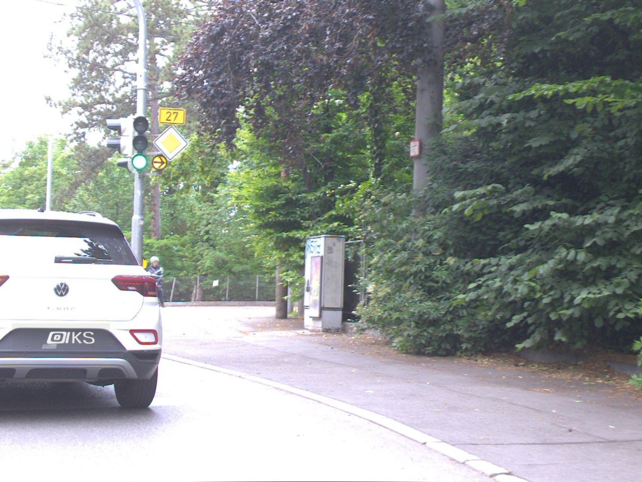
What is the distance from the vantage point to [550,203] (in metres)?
13.5

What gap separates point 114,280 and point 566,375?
578 centimetres

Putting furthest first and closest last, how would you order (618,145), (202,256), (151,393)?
(202,256), (618,145), (151,393)

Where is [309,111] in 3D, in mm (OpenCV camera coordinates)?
(-146, -1686, 18016)

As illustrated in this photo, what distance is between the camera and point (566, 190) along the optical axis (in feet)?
48.5

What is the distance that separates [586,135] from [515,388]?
2.62 metres

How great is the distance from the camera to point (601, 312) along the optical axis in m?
13.1

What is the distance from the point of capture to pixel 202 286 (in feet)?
202

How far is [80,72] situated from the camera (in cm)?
5671

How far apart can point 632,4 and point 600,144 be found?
133 centimetres

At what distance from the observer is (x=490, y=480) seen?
8.21 metres

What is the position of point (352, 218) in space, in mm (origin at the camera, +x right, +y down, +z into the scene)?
(484, -338, 21180)

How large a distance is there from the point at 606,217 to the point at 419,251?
11.2 ft

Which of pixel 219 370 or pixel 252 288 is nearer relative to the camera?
pixel 219 370

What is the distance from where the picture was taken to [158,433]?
9796 millimetres

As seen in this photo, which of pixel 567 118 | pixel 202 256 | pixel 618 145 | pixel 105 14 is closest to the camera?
pixel 618 145

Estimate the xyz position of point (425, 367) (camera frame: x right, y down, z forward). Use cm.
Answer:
(111, 135, 1471)

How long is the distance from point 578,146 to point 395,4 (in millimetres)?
2320

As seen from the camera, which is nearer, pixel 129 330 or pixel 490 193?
pixel 129 330

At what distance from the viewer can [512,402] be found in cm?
1177

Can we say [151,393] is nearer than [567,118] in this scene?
Yes

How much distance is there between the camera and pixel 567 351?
1440 cm

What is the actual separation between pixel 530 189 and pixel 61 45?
44.4 m
